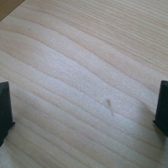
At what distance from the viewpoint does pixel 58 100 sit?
10.7 cm

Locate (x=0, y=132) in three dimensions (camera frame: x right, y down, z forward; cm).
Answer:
(-3.4, 2.0, 7.2)

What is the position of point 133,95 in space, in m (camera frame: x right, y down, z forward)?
(0.029, 0.007, 0.112)

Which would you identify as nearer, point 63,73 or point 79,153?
point 79,153

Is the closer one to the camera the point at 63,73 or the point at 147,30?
the point at 63,73

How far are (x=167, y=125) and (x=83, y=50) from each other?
0.07 meters

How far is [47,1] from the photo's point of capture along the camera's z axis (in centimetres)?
14.5

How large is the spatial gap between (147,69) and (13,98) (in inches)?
3.37

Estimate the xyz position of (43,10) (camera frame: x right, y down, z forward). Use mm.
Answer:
(-31, -57, 139)

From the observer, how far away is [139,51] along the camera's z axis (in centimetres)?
12.7

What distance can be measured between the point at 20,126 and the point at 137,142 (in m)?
0.06

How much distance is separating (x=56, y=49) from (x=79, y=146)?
64mm

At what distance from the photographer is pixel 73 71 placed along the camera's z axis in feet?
0.38

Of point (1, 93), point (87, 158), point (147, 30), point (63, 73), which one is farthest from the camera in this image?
point (147, 30)

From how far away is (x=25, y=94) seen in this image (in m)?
0.11

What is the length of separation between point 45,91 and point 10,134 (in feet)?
0.10

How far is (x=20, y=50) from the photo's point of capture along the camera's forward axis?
4.76 inches

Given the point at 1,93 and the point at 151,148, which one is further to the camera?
the point at 151,148

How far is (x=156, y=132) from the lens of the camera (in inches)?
4.05

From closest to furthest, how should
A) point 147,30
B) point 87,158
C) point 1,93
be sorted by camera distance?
point 1,93 → point 87,158 → point 147,30

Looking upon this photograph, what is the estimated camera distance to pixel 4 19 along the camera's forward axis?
0.436 ft

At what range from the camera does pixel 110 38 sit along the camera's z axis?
0.13 metres
